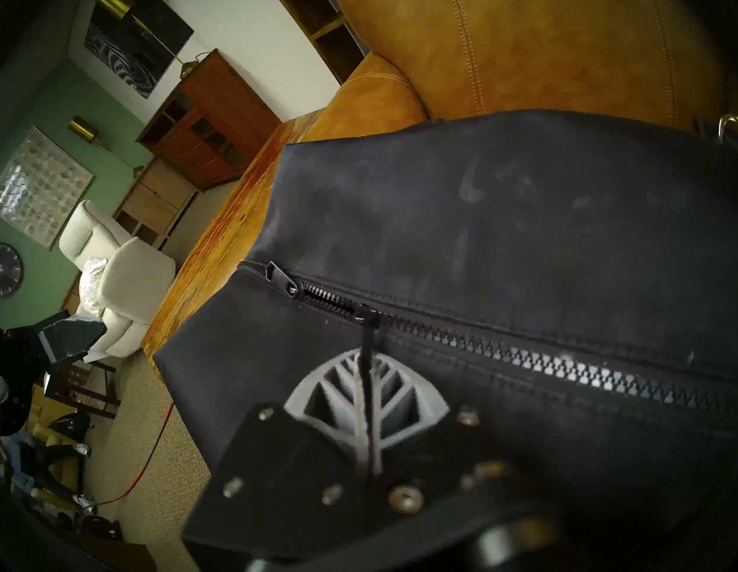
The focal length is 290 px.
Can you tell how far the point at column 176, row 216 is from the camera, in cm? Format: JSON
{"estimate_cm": 324.2}
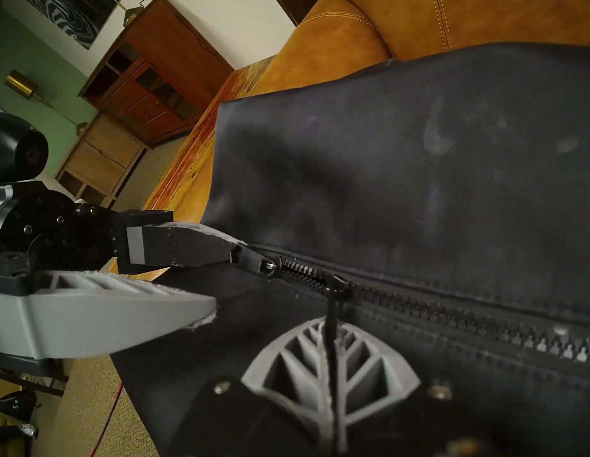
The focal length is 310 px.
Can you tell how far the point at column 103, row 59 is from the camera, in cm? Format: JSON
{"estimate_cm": 216.5}
